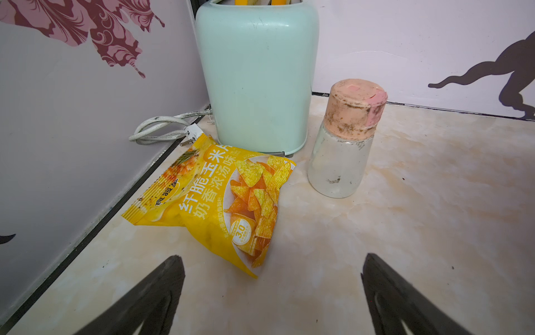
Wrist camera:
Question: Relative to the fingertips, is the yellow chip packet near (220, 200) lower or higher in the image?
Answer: higher

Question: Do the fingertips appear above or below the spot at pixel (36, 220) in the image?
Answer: below

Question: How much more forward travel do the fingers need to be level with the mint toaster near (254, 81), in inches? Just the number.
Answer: 5.5

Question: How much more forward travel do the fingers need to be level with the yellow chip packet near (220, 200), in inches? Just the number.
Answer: 3.0

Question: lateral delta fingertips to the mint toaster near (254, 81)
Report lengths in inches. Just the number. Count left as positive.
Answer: +0.6

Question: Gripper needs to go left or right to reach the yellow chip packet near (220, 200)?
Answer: left

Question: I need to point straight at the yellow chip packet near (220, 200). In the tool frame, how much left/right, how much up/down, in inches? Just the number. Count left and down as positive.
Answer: [+1.8, +0.8]

